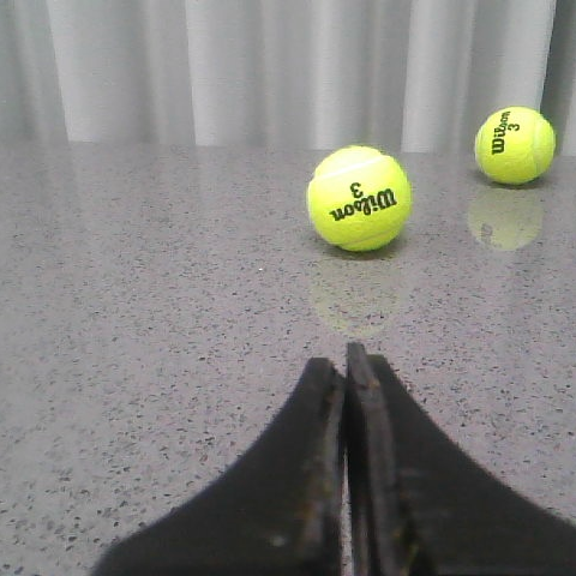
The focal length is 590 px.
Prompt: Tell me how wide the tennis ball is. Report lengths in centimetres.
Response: 6.8 centimetres

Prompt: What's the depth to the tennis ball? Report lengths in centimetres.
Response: 36.0 centimetres

